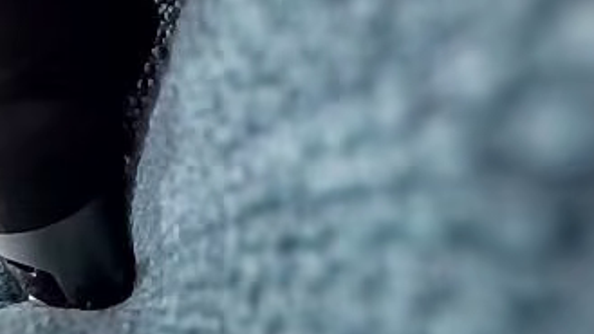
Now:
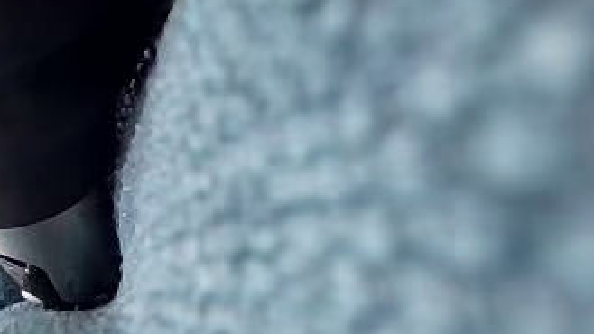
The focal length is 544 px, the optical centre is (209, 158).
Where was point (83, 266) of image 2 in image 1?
on the gripper
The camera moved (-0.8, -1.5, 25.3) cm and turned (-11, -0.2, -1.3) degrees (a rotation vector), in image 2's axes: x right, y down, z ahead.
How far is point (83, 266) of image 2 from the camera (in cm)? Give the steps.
In image 1: it moves with the camera, so can't triangulate
Depth ≈ 6.6 cm
